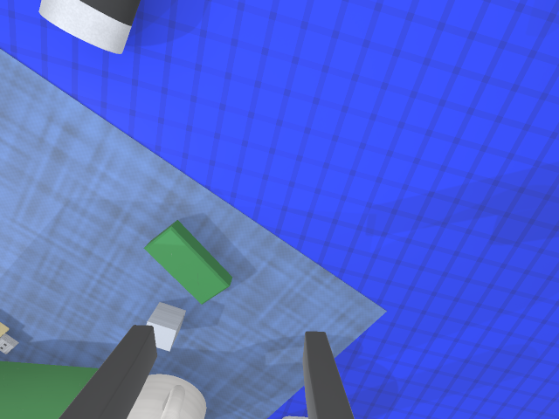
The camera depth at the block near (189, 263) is 18.7 centimeters.
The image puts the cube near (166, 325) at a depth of 20.0 centimeters.
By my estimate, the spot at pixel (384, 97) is 16.0 centimeters from the camera.
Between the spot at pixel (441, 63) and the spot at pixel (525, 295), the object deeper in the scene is the spot at pixel (525, 295).
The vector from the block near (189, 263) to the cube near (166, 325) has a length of 4.8 centimeters.
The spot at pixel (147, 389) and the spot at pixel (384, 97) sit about 25.7 centimeters from each other.
